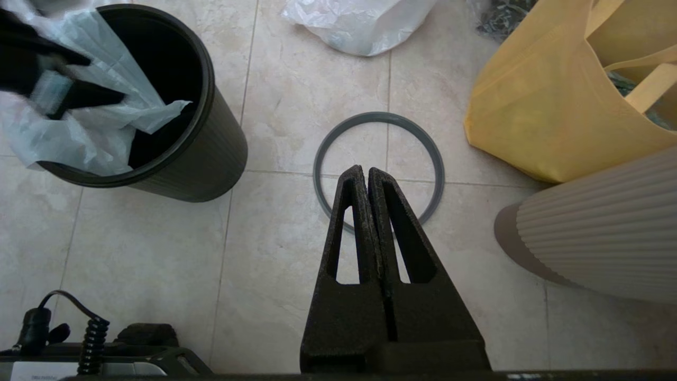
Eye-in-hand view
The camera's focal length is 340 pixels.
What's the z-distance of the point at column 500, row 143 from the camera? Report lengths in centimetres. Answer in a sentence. The z-distance from the camera to the point at column 500, row 143 is 59.5 centimetres.
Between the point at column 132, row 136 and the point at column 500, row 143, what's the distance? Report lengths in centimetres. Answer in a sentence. A straight line from the point at column 132, row 136 to the point at column 500, row 143 would be 61.6 centimetres long.
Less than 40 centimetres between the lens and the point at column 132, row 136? No.
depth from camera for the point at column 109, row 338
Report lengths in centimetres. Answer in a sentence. The point at column 109, row 338 appears at a camera distance of 61.7 centimetres.
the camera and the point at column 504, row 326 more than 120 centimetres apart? No.
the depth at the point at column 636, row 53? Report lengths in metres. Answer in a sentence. Relative to the camera, the point at column 636, row 53 sits at a depth of 0.452 metres.
